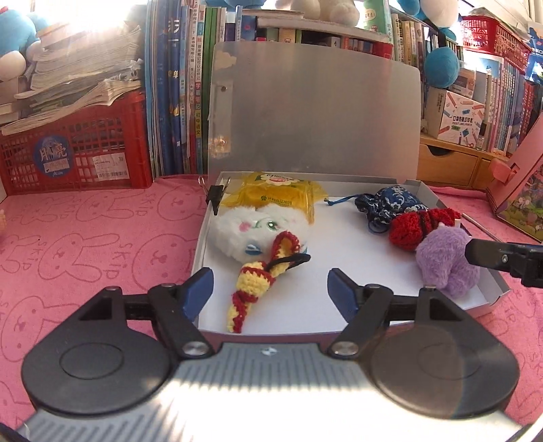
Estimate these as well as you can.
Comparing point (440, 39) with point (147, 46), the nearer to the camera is point (147, 46).
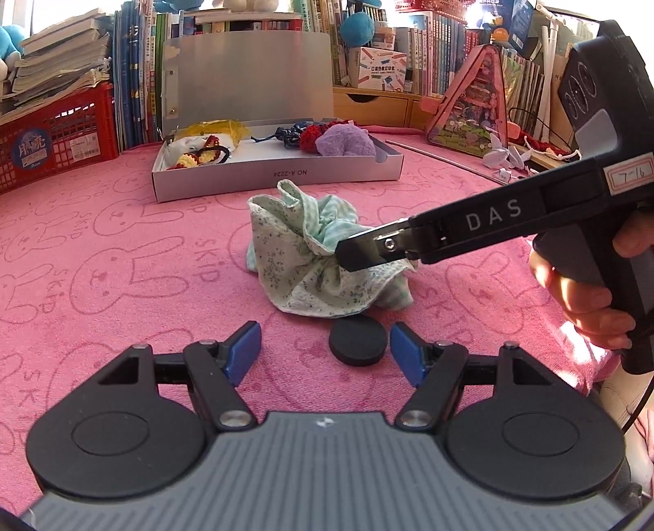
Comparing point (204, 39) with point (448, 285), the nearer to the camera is point (448, 285).
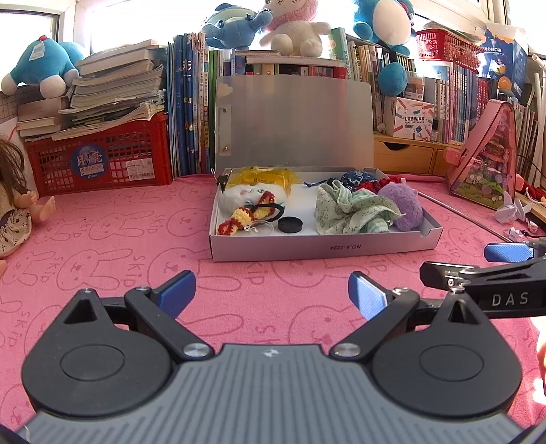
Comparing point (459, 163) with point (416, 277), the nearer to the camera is point (416, 277).
